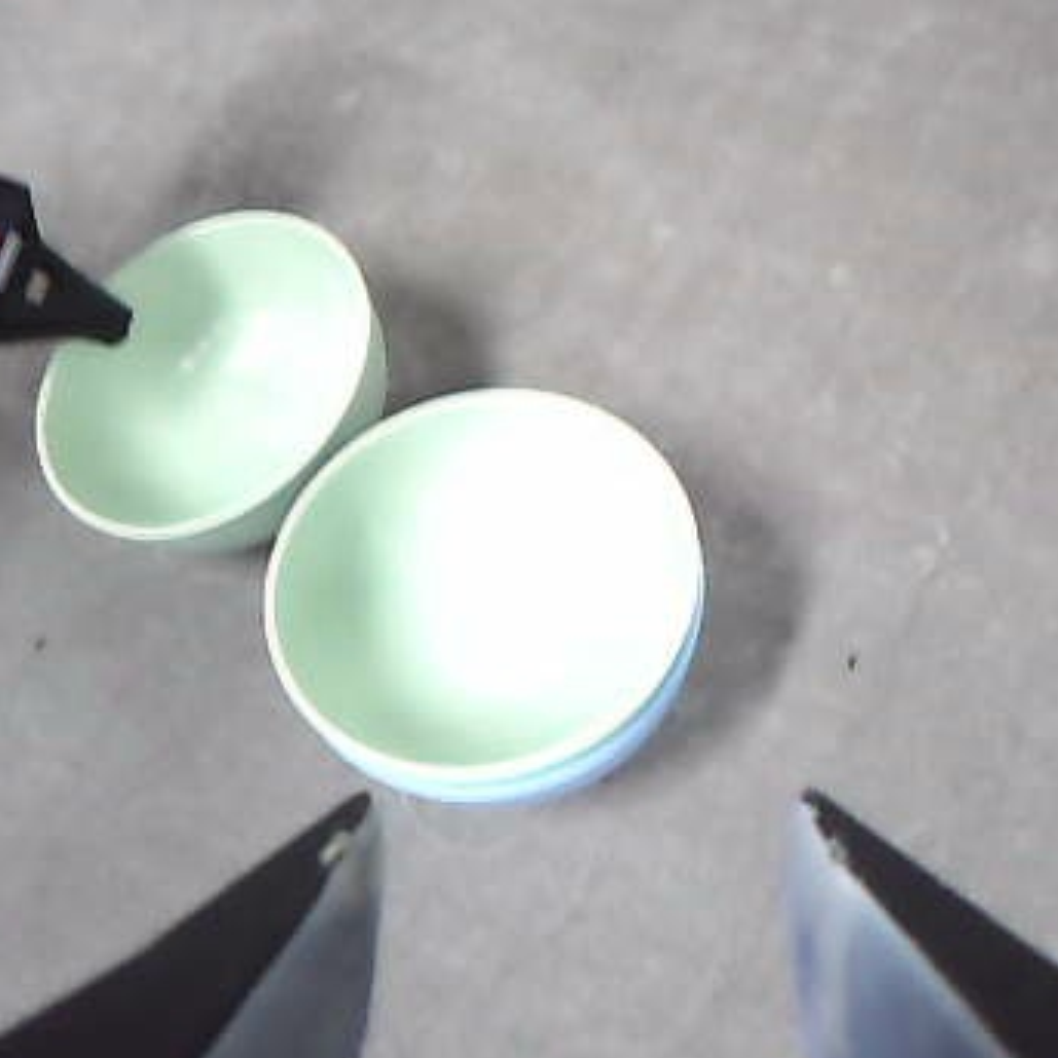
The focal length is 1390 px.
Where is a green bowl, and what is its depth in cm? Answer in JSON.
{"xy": [183, 433], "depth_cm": 53.9}
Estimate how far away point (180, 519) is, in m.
0.509
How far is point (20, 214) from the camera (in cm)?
46.8
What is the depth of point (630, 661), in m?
0.446
